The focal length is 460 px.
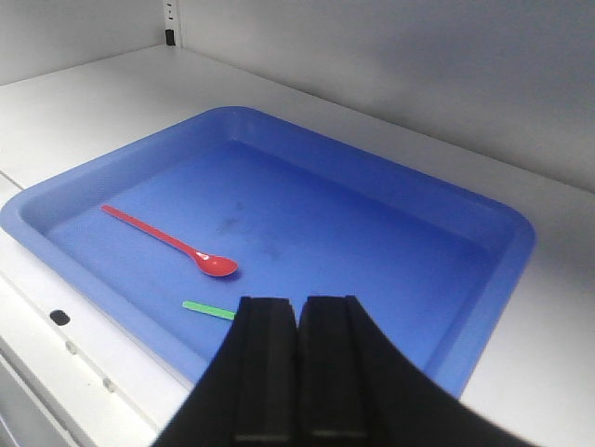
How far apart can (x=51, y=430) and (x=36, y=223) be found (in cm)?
15.6

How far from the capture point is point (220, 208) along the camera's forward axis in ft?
1.279

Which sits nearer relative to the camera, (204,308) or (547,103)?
(204,308)

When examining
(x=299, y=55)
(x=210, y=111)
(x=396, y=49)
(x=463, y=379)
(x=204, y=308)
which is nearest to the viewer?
(x=463, y=379)

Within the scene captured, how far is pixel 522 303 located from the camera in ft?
1.070

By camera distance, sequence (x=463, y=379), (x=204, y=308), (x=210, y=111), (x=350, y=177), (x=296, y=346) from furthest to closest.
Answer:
(x=210, y=111)
(x=350, y=177)
(x=204, y=308)
(x=463, y=379)
(x=296, y=346)

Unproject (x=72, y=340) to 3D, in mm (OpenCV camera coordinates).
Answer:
(-136, 78, 279)

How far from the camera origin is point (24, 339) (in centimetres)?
28.4

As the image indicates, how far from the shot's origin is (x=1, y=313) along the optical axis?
29.8cm

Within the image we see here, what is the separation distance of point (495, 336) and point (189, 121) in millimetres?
328

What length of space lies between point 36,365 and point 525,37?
0.472m

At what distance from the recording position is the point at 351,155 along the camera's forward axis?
0.421 m

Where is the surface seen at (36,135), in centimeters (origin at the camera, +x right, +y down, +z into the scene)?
(-27.0, -7.7, 47.9)

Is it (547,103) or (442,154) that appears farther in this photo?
(442,154)

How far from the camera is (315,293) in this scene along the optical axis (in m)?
0.319

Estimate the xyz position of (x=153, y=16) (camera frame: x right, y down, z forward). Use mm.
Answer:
(-220, -296, 707)

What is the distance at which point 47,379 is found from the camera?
0.868 ft

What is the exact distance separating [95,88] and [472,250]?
48.9 cm

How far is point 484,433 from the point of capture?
65 mm

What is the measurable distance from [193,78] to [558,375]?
540mm

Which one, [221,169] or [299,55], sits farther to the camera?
[299,55]

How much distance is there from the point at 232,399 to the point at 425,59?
48.7cm

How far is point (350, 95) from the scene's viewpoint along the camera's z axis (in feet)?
1.903
